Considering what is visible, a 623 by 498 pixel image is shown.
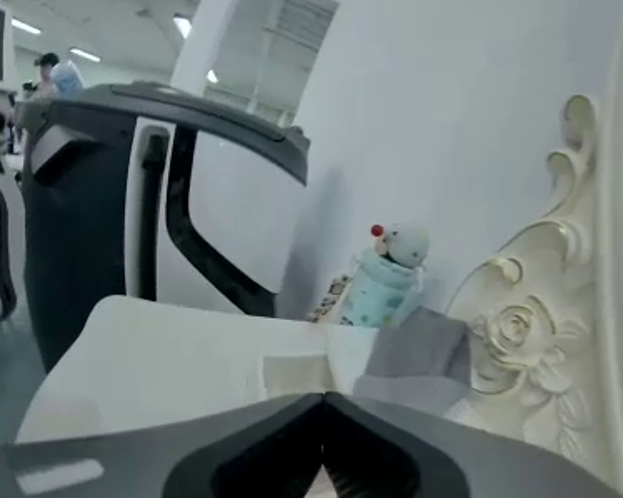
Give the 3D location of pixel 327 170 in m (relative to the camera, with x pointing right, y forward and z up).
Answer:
(0.049, 0.799, 0.252)

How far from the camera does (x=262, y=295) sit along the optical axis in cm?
62.4

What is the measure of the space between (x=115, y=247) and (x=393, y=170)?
559 mm

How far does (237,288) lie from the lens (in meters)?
0.574

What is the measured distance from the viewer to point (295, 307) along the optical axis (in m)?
0.809

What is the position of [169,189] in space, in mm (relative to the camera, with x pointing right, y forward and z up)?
(-264, 437, 114)

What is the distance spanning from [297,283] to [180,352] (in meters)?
0.567

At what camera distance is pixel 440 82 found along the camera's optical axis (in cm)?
36.6

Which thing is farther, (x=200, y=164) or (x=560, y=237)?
(x=200, y=164)

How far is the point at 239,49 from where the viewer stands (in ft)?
10.842

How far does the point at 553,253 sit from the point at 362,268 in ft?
0.704

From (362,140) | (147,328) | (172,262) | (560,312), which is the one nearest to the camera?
(560,312)

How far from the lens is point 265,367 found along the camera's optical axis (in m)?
0.227

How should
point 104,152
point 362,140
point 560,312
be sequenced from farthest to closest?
point 362,140 > point 104,152 > point 560,312

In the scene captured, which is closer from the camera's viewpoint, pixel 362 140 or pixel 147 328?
pixel 147 328

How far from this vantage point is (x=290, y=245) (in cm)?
64.9

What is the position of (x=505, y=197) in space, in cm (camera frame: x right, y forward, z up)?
(20.9, 23.0, 6.0)

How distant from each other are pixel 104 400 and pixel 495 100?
56.2cm

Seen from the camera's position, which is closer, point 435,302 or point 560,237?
point 560,237

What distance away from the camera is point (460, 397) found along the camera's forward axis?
0.608 ft

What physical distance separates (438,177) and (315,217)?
1.632 feet

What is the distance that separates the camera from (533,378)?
156 mm

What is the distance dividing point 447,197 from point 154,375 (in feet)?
1.385
